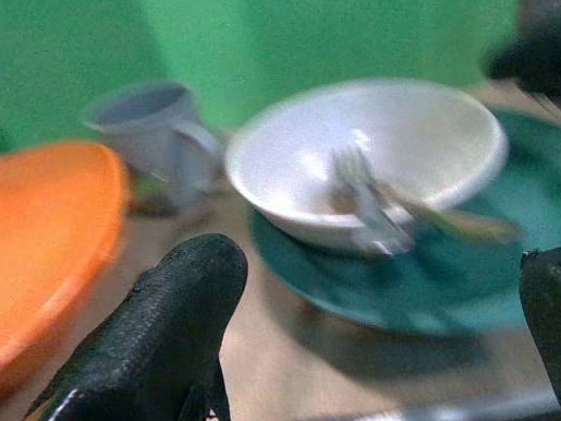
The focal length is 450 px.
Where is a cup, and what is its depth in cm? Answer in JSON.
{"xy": [149, 122], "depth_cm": 29.1}
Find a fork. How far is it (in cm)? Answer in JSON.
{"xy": [379, 237], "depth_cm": 20.3}
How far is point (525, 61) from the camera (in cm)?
21.1
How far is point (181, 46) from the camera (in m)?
0.39
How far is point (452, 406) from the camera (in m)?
0.20
